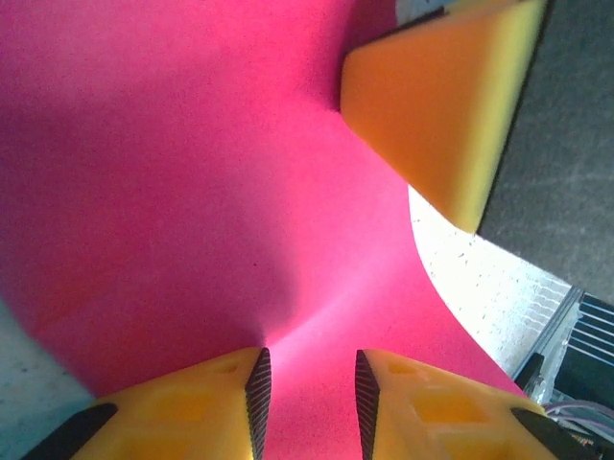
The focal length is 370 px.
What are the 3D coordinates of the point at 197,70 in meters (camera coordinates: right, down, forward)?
(-0.018, -0.027, 0.062)

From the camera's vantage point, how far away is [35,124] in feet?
0.165

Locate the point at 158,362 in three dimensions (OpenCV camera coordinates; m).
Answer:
(-0.030, 0.027, 0.075)

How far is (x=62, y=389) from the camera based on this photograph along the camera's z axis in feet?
0.209

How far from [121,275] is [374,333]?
92 mm

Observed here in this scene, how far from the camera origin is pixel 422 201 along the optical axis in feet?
0.411

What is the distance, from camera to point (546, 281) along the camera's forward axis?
331 mm

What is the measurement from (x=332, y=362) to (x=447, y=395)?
2.22 inches

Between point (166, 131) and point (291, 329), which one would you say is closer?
point (166, 131)

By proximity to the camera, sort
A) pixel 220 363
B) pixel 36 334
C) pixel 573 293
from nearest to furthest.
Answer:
pixel 36 334 < pixel 220 363 < pixel 573 293

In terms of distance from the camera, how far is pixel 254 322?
89mm

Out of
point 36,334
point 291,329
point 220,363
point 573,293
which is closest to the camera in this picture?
point 36,334

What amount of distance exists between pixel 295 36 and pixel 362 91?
0.017 m

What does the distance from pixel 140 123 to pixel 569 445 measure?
8.0cm

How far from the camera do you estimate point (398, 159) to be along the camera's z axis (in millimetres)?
72

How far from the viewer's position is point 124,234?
0.210 feet

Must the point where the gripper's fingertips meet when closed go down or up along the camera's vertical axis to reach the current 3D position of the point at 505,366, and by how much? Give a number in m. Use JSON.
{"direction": "down", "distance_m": 0.086}

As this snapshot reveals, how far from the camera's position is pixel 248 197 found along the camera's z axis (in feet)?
0.252

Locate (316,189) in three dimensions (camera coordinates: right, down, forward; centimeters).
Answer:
(0.2, -1.0, 8.9)

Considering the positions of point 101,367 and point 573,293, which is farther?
point 573,293

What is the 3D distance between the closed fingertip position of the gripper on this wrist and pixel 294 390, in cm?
2.3

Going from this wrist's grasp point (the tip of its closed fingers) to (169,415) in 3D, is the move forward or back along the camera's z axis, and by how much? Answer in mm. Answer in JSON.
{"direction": "back", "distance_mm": 28}

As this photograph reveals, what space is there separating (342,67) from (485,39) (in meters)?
0.037

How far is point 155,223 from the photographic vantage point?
2.64 inches

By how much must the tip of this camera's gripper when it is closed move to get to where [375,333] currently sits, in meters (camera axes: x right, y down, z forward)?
(0.023, 0.003, 0.040)

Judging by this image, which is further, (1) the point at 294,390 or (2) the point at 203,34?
(1) the point at 294,390
